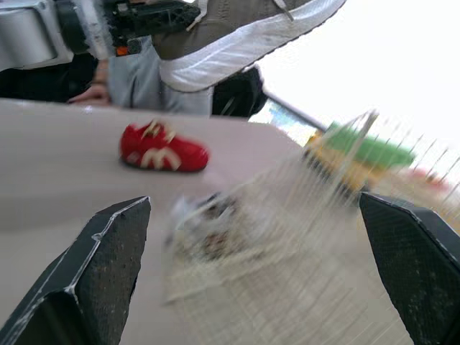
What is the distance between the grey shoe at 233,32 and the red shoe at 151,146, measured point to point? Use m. 0.226 meters.
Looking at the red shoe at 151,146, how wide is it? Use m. 0.079 meters.
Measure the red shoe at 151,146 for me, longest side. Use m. 0.147 meters.
